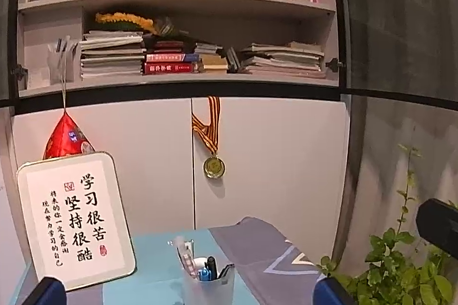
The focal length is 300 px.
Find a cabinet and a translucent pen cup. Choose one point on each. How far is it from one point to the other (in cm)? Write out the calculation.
Cabinet: pixel (269, 170), depth ≈ 88.4 cm
Translucent pen cup: pixel (209, 298), depth ≈ 38.2 cm
Offset across the image ≈ 30.2 cm
Depth offset = 88.4 − 38.2 = 50.2 cm
Total distance = √(offset across the image² + depth offset²) = √(30.2² + 50.2²) = 58.6 cm
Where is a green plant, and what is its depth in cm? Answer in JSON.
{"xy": [405, 291], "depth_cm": 58.9}
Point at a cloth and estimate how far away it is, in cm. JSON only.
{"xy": [288, 267], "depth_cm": 55.0}
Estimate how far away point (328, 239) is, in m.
1.02
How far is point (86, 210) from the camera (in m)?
0.52
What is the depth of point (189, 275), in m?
0.38
